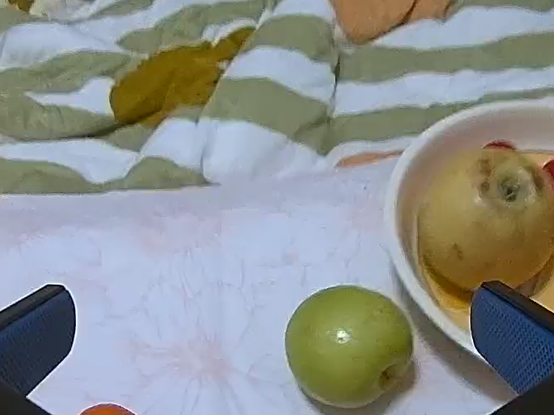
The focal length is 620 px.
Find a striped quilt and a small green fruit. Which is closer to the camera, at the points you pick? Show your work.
Striped quilt: at (114, 49), depth ≈ 82.8 cm
Small green fruit: at (348, 339), depth ≈ 24.2 cm
Compare the depths: 24.2 < 82.8
Answer: small green fruit
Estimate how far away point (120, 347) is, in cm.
29.2
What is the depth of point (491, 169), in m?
0.276
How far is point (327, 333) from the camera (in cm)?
24.4
